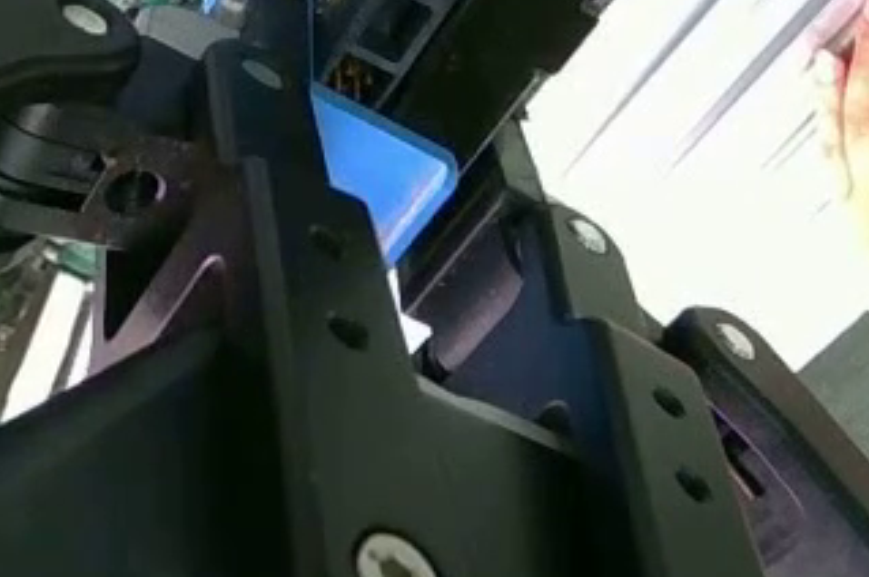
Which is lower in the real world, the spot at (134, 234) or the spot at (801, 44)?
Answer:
the spot at (801, 44)
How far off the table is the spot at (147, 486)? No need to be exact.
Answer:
about 0.38 m
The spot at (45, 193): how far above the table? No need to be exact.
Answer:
about 0.34 m
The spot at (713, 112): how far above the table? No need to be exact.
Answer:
about 0.00 m
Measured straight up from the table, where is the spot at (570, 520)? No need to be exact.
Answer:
about 0.37 m
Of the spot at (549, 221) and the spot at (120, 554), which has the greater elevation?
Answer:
the spot at (120, 554)
